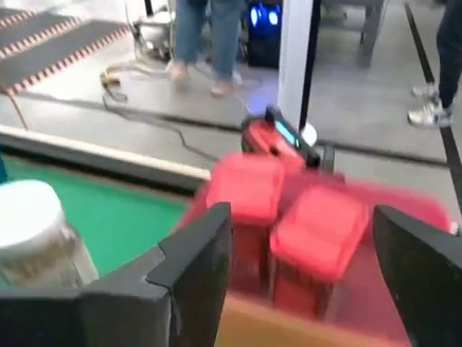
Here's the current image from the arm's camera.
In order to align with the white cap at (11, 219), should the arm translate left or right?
Should be left.
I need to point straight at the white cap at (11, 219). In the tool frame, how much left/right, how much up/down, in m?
Go 0.151 metres left and 0.039 metres down.
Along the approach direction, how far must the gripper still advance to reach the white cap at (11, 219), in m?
About 0.063 metres, forward only.
